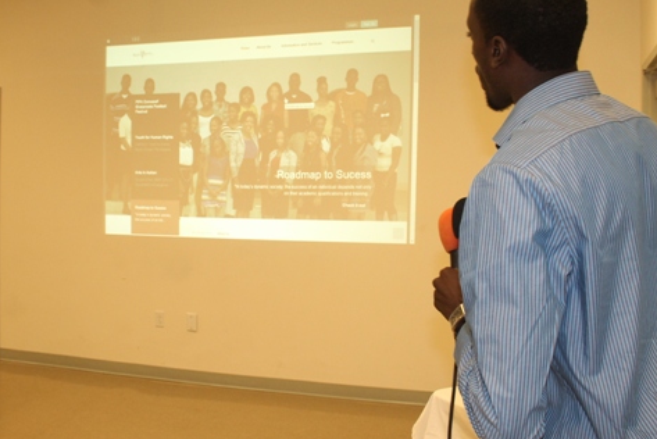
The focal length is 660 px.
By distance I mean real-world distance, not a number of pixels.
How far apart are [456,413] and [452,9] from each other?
2831 mm

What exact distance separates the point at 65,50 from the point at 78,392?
2463 millimetres

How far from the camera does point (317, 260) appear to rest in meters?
4.35

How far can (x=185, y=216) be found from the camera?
464cm

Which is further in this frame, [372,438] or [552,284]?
[372,438]

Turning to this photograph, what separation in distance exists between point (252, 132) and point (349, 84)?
2.44ft

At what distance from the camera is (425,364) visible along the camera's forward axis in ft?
13.7

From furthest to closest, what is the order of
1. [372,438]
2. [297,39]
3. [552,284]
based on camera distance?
[297,39] → [372,438] → [552,284]

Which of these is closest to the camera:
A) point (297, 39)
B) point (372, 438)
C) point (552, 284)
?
point (552, 284)

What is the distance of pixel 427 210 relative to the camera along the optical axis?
13.6 feet

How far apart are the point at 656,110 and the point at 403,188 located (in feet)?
4.94

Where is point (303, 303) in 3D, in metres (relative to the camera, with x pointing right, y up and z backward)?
(-0.16, -0.55, -4.40)

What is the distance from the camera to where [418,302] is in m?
4.18

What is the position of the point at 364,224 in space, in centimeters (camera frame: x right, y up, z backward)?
(23, -3, -423)

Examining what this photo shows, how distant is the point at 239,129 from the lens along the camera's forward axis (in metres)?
4.48

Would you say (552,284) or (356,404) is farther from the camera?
(356,404)

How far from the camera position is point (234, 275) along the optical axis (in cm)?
454

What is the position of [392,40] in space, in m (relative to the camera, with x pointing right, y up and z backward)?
(0.41, 1.13, -4.14)

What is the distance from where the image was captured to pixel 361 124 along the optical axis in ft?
13.8

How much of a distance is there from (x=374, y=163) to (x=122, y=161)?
6.15 ft

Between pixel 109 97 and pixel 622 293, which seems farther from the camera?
pixel 109 97

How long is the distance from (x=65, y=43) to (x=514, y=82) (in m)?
4.68

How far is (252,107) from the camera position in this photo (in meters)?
4.45
